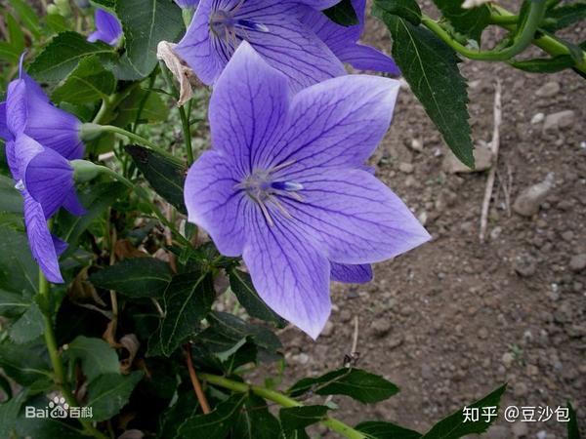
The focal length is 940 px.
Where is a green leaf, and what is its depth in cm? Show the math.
Location: (435, 82)
Endpoints: (396, 16), (472, 166)
Span in the image = sqrt((472 - 396)^2 + (166 - 16)^2) = 168 px
True span ≈ 3.8 cm
Depth = focal length * true span / span in the image = 940 * 3.8 / 168 = 21.3 cm
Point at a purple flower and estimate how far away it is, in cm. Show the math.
Location: (299, 185)
Endpoints: (249, 45), (319, 332)
Span in the image = sqrt((319 - 249)^2 + (332 - 45)^2) = 295 px
True span ≈ 6.2 cm
Depth = focal length * true span / span in the image = 940 * 6.2 / 295 = 19.8 cm
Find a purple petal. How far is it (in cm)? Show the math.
Location: (355, 217)
Endpoints: (282, 197), (423, 242)
Span in the image = sqrt((423 - 282)^2 + (242 - 197)^2) = 148 px
True span ≈ 3.1 cm
Depth = focal length * true span / span in the image = 940 * 3.1 / 148 = 19.7 cm
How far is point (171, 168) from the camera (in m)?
0.225
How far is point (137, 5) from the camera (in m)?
0.203
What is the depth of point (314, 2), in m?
0.199
